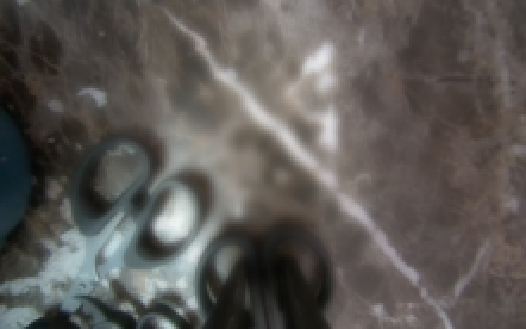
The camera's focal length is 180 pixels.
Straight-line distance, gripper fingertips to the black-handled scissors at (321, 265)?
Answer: 3.2 cm
